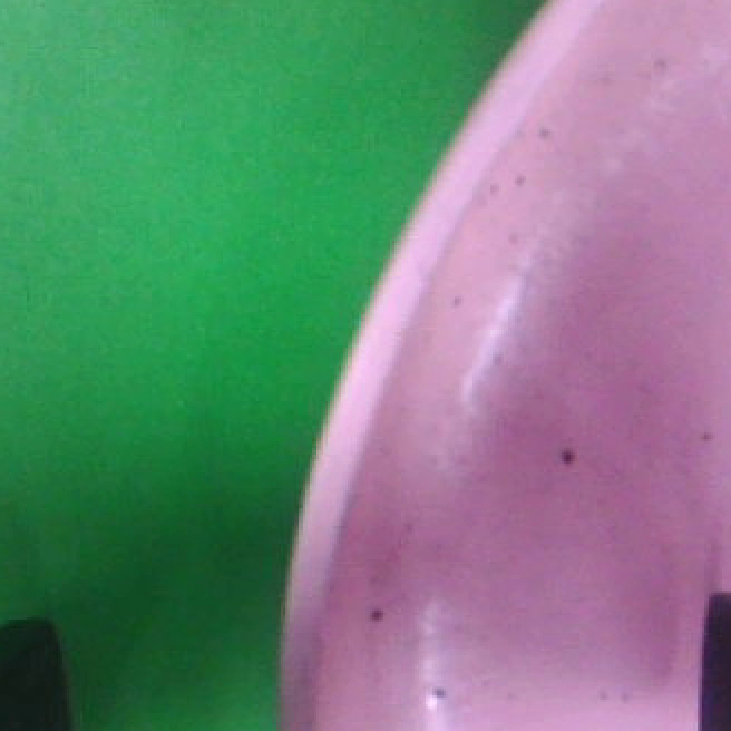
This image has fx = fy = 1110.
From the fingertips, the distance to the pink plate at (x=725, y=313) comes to 2.1 inches.
